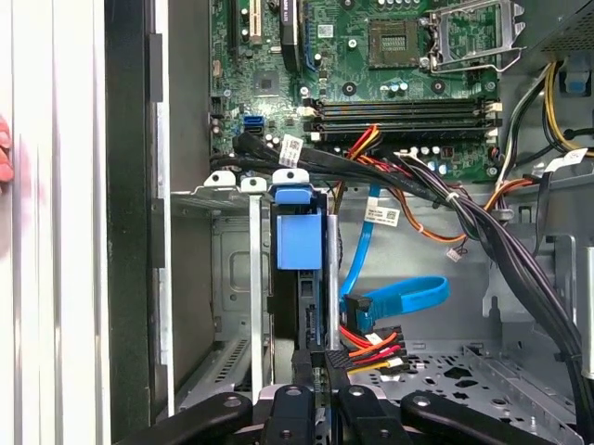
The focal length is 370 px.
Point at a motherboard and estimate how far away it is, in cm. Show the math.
Position in the image: (316, 71)
Edges: (212, 90), (497, 90)
Size in pixels = 497 − 212 = 285 px
Actual size ≈ 24.4 cm
Distance = focal length × actual size ÷ size in pixels = 370 × 24.4 ÷ 285 = 31.7 cm
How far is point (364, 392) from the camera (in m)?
0.115
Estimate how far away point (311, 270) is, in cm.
18.1
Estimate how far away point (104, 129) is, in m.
0.164
